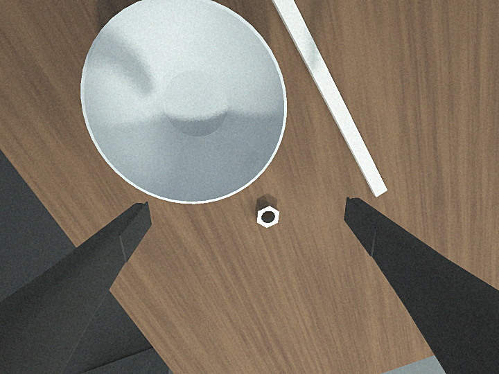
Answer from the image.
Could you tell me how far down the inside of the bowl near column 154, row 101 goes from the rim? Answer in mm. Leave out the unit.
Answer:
55
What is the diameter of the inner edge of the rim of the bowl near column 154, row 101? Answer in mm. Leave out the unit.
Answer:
112
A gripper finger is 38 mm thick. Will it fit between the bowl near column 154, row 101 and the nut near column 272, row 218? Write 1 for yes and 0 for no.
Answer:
1
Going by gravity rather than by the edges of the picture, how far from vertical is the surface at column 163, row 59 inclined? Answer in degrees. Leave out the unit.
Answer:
43
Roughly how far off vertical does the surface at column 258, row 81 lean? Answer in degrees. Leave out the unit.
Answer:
30
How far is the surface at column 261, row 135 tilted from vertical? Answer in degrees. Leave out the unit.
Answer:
26
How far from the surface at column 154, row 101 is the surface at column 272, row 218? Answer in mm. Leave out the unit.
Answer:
139
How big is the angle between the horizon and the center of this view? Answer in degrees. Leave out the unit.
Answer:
67
